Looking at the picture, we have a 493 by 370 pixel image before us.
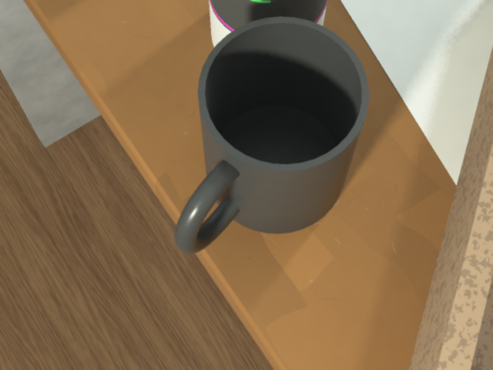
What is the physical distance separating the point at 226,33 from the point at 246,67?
1.40 inches

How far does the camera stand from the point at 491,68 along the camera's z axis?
1.450 feet

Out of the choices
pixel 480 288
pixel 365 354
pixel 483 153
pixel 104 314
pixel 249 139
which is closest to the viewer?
pixel 480 288

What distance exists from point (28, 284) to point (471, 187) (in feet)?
3.48

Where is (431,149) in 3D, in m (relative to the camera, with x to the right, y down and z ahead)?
(0.096, -0.018, 0.447)

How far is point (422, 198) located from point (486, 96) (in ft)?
0.20

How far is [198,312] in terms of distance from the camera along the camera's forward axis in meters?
1.33

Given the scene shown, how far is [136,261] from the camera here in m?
1.35

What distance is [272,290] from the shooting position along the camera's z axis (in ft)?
1.38

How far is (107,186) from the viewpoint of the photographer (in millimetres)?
1398

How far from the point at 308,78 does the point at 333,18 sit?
0.243 feet

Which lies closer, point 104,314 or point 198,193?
point 198,193

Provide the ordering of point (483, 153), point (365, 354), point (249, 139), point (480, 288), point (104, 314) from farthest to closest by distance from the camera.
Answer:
point (104, 314) > point (249, 139) > point (365, 354) > point (483, 153) > point (480, 288)

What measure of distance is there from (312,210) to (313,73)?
0.07 metres

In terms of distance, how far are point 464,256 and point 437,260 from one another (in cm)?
7.6

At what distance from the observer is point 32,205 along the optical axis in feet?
4.55

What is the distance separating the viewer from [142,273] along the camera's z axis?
134.8 cm

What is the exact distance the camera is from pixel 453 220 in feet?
1.35

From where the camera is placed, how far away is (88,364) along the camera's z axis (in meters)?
1.30

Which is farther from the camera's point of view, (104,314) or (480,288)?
(104,314)

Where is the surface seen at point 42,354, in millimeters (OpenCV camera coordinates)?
(-308, 256, 1304)

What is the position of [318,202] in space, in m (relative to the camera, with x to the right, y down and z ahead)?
(0.033, 0.008, 0.400)

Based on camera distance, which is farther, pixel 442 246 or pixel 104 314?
pixel 104 314
